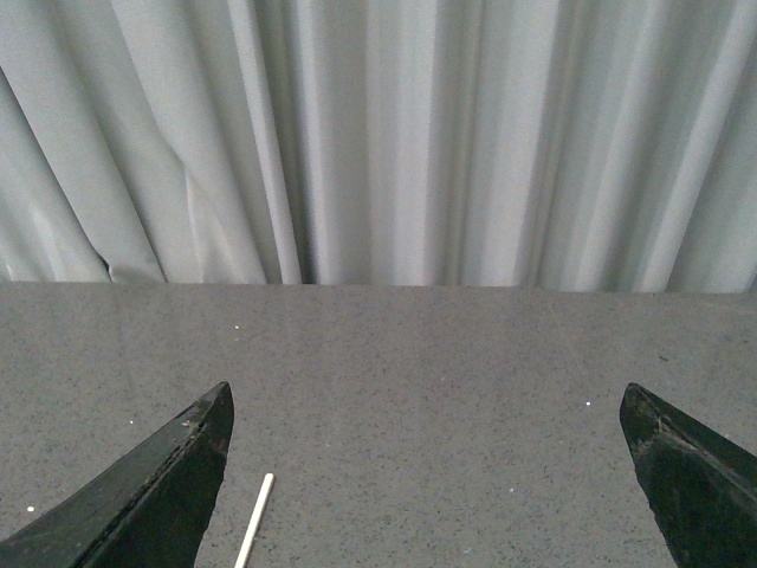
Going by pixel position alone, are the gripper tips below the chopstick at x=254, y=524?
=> No.
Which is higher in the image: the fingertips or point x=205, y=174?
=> Point x=205, y=174.
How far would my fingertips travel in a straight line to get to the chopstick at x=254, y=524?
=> 33.3 cm.
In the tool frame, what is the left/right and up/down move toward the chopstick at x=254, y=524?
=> Left 10.7 cm, down 27.7 cm.
